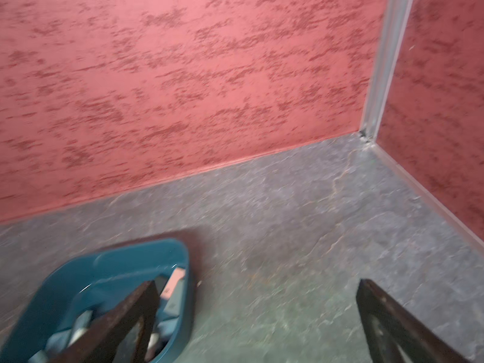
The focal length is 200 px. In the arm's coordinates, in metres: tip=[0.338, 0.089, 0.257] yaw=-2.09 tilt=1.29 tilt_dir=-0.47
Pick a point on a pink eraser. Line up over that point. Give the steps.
Pink eraser: pixel (178, 275)
Going straight down, the gripper lands: below the image
Offset right in the image ~ -0.183 m
Offset up in the image ~ 0.117 m
Image right, in the arm's axes = (cos(yaw), sin(yaw)) = (cos(-2.09), sin(-2.09)) = (-0.496, -0.868)
Image up, in the arm's axes = (-sin(yaw), cos(yaw)) = (0.868, -0.496)
Move = offset right * image right + offset up * image up = -0.183 * (-0.496, -0.868) + 0.117 * (0.868, -0.496) = (0.192, 0.101) m
Target = tip + move = (0.338, 0.089) + (0.192, 0.101) = (0.530, 0.190) m
Distance to move = sqrt(0.192**2 + 0.101**2) = 0.217 m
Lined up to begin with (within 0.02 m)? 0.217 >= 0.02, so no
